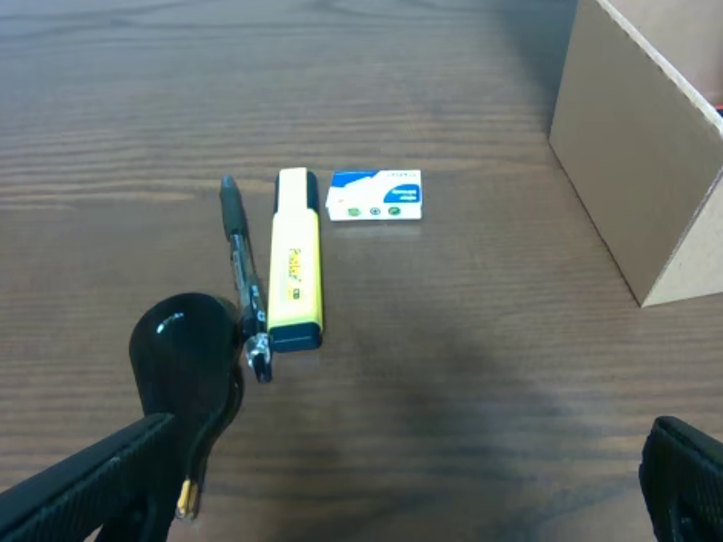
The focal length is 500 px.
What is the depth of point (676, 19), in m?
0.28
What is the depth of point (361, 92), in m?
0.37
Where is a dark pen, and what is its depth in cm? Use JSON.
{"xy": [232, 211], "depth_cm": 28.3}
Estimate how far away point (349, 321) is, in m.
0.25
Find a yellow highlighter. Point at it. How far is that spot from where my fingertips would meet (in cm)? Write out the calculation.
Where the fingertips would meet: pixel (405, 442), depth ≈ 9.5 cm
Yellow highlighter: pixel (293, 266), depth ≈ 24.9 cm
Ahead = object depth − fingertip depth = 24.9 − 9.5 = 15.4 cm
Right of the fingertips ≈ -5.7 cm
Down from the fingertips ≈ -3.4 cm
Straight-line distance = √(ahead² + right² + down²) = √(15.4² + (-5.7)² + (-3.4)²) = 16.8 cm
